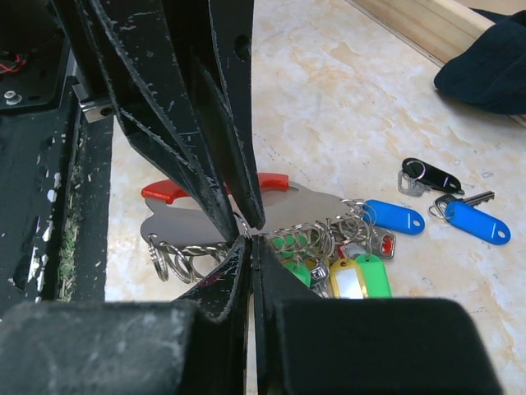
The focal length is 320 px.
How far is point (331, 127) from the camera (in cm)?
29.4
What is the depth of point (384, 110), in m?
0.30
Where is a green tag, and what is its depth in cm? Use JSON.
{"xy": [373, 269], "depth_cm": 21.9}
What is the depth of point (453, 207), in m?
0.25
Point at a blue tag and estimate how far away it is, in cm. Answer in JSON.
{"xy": [485, 226], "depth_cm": 23.9}
